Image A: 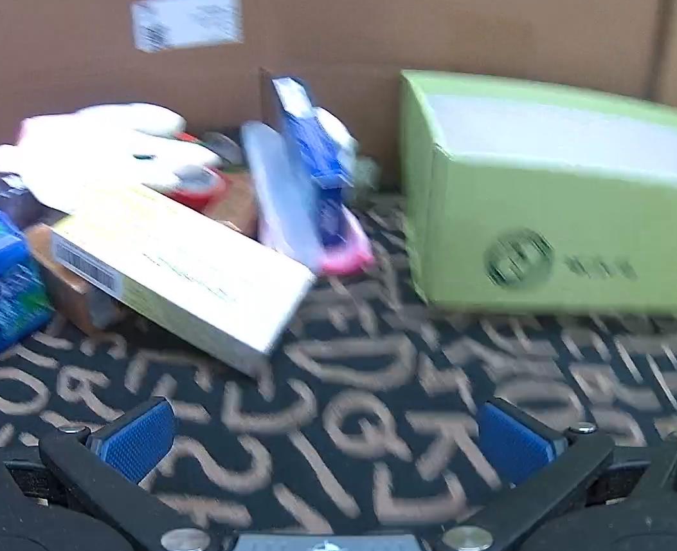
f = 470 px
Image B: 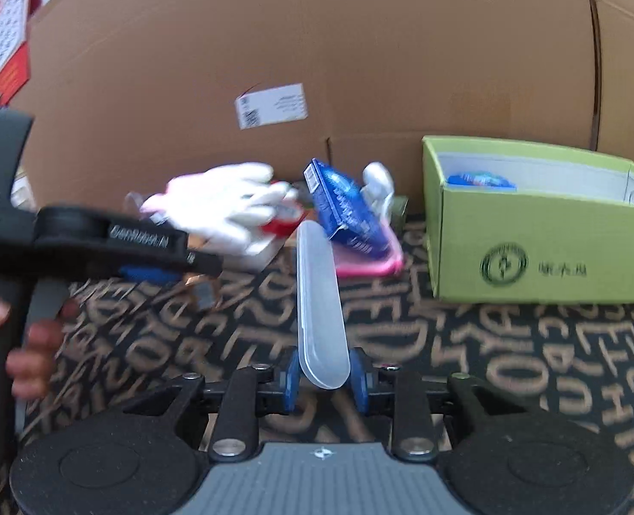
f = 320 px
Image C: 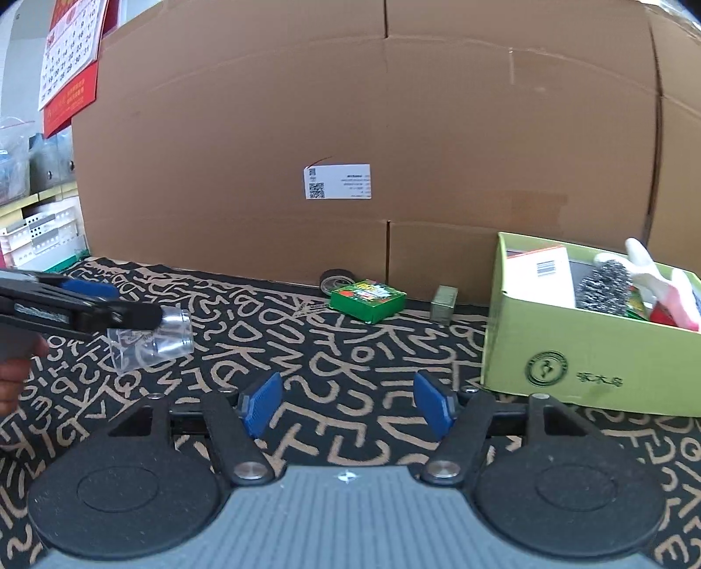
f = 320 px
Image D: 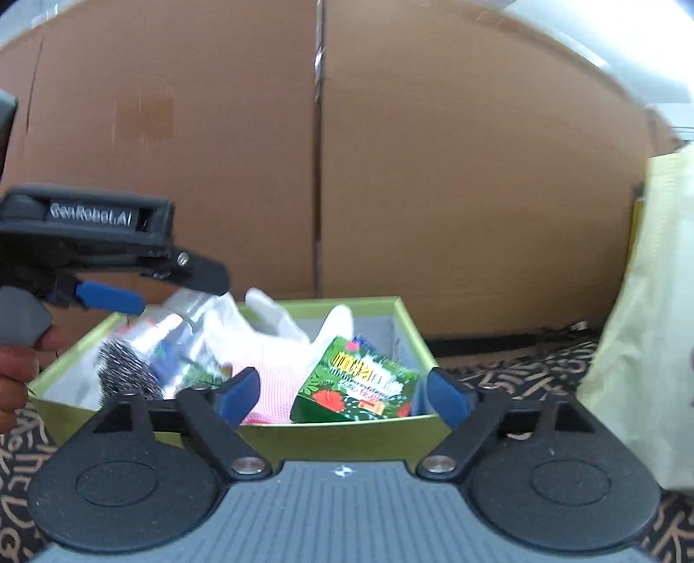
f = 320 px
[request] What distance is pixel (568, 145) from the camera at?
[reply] 36.1 centimetres
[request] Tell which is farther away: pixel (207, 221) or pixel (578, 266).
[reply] pixel (578, 266)
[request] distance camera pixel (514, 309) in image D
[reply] 41.9 centimetres
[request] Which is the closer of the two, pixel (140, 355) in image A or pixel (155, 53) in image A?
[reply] pixel (140, 355) in image A
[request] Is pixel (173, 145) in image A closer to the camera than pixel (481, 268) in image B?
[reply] no
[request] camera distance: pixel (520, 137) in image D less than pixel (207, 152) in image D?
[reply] no
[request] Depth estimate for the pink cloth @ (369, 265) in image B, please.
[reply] 25.1 centimetres
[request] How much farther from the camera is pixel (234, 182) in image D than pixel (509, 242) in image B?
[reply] 12.3 centimetres
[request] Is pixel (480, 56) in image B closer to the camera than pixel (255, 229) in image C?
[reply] yes
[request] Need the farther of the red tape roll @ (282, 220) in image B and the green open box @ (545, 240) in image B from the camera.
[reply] the red tape roll
